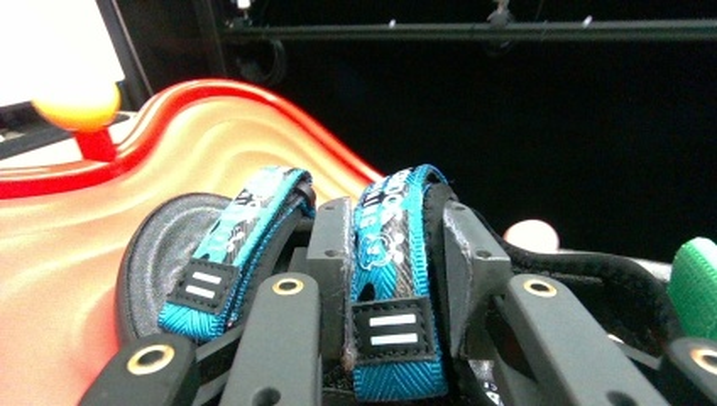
the point at x=553, y=104 camera range - 119 cm
distance from camera to the pale ball at x=530, y=234 - 24 cm
spatial distance the pale ball at x=530, y=234 to the point at x=366, y=110 - 126 cm
depth to the orange-looking ball at x=75, y=105 - 16 cm
the point at x=472, y=129 observed depth - 133 cm
